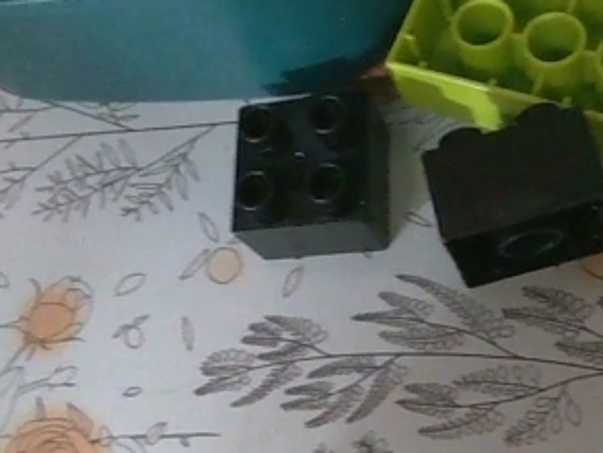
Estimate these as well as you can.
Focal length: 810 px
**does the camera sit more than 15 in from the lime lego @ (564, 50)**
No.

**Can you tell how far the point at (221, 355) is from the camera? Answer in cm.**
Approximately 19.0 cm.

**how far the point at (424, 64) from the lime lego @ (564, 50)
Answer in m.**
Approximately 0.031 m.

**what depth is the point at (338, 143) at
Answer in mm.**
Approximately 175 mm.

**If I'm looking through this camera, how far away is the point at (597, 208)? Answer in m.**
Approximately 0.146 m.

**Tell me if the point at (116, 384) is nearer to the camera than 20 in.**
Yes.

